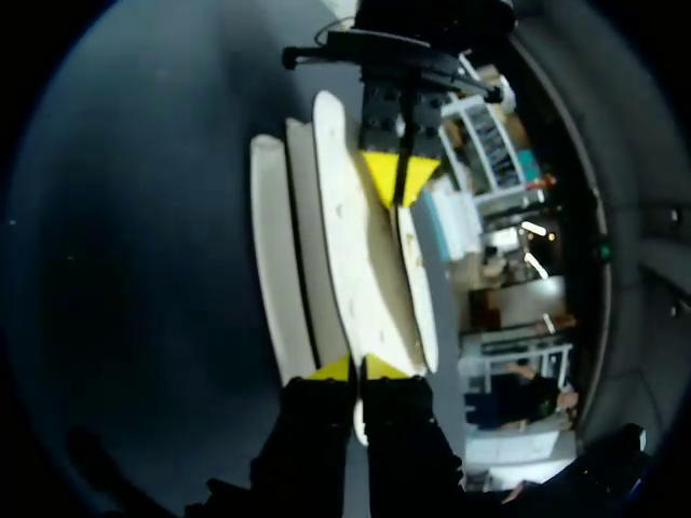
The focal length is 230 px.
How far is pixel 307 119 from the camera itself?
190 millimetres

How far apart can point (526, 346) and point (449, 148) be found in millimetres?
2891

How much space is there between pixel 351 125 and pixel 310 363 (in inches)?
6.28

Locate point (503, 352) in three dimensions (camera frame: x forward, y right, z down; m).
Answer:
(2.702, 2.142, 1.218)

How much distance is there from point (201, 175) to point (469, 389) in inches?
168.85

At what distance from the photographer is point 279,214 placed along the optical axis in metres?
0.142

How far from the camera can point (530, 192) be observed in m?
2.039

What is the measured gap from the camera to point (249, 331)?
11.4 centimetres

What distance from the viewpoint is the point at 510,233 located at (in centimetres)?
346.2

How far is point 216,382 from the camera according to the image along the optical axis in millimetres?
90

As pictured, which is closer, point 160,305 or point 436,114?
point 160,305

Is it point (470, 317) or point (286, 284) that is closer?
point (286, 284)

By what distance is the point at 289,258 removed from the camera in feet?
0.469

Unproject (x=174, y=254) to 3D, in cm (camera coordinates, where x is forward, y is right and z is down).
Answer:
(8.6, -8.9, -0.7)

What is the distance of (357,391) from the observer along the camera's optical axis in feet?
0.306

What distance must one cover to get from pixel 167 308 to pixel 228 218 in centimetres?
6.1

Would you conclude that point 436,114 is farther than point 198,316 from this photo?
Yes

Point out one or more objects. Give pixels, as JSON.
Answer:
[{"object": "bag", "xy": [346, 259]}]
